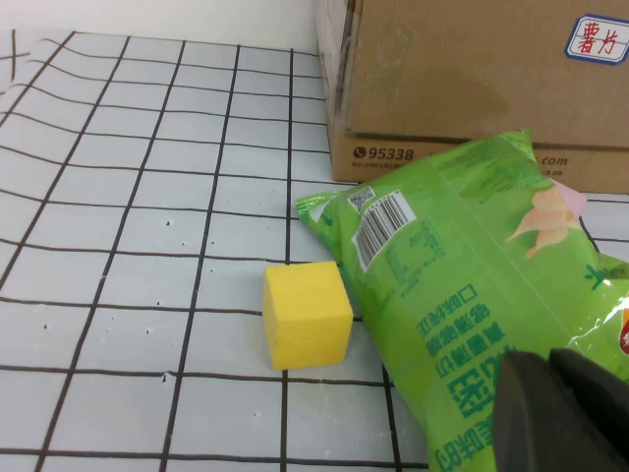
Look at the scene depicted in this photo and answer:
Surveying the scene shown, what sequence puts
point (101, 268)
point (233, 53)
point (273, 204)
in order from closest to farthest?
point (101, 268) < point (273, 204) < point (233, 53)

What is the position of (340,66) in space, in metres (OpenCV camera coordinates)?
(0.018, -0.108, 0.363)

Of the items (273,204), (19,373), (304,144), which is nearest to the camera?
(19,373)

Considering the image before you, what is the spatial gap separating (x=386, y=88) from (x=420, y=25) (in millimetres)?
41

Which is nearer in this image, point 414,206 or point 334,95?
point 414,206

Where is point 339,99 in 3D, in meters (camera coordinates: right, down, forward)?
(0.018, -0.091, 0.377)

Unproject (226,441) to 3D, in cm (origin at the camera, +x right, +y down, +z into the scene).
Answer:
(-3.5, 8.3, 25.1)

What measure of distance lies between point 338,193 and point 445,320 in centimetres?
15.2

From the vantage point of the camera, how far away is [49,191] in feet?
1.207

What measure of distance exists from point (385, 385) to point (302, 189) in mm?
160

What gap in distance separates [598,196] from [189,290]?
292mm

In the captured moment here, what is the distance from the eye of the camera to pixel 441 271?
0.245 meters

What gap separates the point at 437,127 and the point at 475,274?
162 millimetres

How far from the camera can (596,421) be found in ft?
0.286

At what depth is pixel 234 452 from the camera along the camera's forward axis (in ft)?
0.813

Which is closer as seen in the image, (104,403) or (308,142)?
(104,403)

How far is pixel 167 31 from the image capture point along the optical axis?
545 mm

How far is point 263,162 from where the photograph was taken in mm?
415

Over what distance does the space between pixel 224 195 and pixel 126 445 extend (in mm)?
179

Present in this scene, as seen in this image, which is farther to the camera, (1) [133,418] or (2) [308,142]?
(2) [308,142]

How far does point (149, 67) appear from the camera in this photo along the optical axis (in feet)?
1.666

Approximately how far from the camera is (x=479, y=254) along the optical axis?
0.239 metres

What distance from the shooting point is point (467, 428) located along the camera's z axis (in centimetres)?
21.4
